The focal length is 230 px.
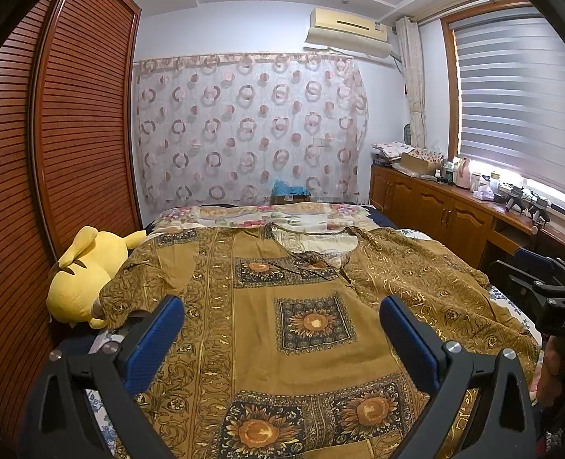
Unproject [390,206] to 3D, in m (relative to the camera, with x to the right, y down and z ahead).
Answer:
(1.023, -0.221, 2.043)

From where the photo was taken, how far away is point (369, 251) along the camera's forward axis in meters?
0.465

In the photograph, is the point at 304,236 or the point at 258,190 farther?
the point at 258,190

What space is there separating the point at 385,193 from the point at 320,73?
1330 millimetres

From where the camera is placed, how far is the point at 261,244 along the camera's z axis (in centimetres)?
46.5

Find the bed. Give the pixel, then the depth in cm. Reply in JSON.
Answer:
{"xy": [247, 214], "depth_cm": 144.2}

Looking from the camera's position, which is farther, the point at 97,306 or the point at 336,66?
the point at 336,66

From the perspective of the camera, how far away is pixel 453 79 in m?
1.301

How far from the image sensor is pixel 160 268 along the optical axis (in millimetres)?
325

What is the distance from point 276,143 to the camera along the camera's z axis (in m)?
2.078

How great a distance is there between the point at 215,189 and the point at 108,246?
157.0 centimetres

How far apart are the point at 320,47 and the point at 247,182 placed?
155.1 cm

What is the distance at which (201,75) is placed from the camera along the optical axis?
5.543 ft

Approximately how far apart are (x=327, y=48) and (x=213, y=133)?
1.400 metres

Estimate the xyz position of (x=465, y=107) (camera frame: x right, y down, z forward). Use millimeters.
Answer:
(1577, -1049, 1335)

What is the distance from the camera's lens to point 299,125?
2.042 m

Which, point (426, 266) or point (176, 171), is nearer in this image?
point (426, 266)

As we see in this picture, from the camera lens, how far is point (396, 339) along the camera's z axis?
3.37 inches
